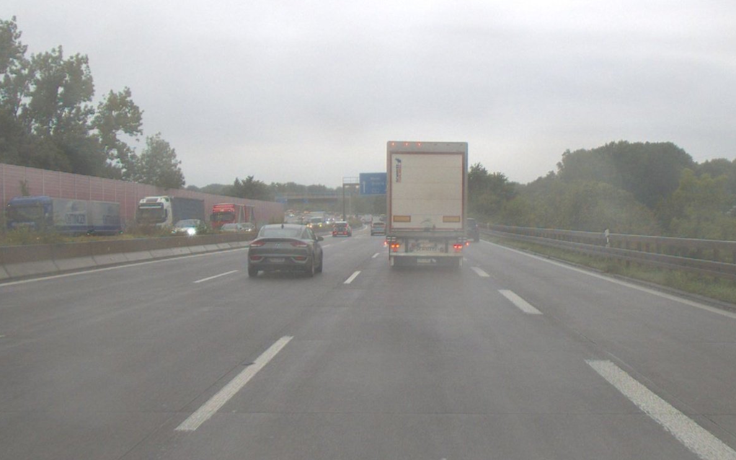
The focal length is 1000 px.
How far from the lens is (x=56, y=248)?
97.0 feet

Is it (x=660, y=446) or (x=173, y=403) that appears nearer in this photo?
(x=660, y=446)

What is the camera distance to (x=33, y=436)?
7.44 meters

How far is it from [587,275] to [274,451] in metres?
24.1

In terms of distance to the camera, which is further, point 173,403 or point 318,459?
point 173,403

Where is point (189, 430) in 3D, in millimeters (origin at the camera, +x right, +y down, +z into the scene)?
(-1329, 1429, 7622)

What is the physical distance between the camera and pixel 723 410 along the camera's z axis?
8334mm

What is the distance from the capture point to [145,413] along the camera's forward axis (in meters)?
8.27

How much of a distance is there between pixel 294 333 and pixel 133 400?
535 cm

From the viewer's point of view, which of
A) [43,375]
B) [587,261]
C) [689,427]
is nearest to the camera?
[689,427]

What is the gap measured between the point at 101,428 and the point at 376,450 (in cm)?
226

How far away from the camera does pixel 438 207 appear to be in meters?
31.1

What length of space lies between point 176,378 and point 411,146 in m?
21.4

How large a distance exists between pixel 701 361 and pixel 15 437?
7.36m

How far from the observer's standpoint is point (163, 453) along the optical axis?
6913 mm

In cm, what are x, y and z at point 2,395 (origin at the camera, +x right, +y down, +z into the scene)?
(-324, 141, 920)

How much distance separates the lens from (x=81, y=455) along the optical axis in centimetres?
685

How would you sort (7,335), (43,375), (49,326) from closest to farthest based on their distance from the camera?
(43,375) → (7,335) → (49,326)

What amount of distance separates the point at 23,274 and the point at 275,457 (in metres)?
21.8

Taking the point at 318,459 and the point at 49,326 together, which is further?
the point at 49,326

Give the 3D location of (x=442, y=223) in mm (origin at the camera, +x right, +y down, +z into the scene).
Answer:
(2319, -188, 31081)

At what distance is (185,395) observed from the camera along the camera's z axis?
9.14 m

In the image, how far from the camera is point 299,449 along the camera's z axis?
273 inches
